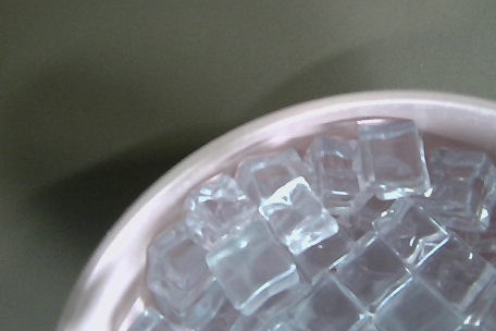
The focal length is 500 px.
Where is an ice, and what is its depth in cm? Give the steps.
Location: (395, 171)
Edges: (361, 161), (423, 154)
Span in pixels = sqrt((423 - 361)^2 + (161 - 154)^2) = 62 px
Physical span ≈ 2.2 cm
Depth = focal length * physical span / span in pixels = 500 * 2.2 / 62 = 17.7 cm
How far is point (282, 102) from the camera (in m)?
0.233
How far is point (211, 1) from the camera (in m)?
0.229
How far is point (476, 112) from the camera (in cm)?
13.9
